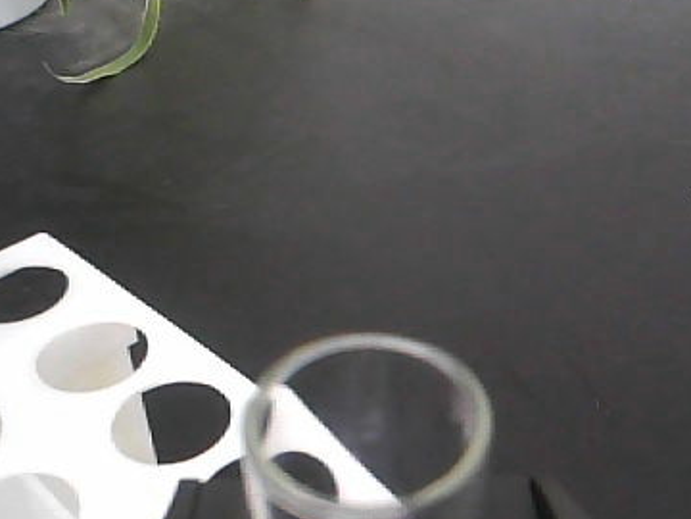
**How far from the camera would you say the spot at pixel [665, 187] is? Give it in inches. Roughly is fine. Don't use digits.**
Seventeen inches.

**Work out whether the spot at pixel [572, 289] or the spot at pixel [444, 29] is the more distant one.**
The spot at pixel [444, 29].

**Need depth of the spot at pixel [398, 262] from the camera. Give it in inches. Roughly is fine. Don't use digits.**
Sixteen inches.

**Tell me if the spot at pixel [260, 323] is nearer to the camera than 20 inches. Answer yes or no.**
Yes.

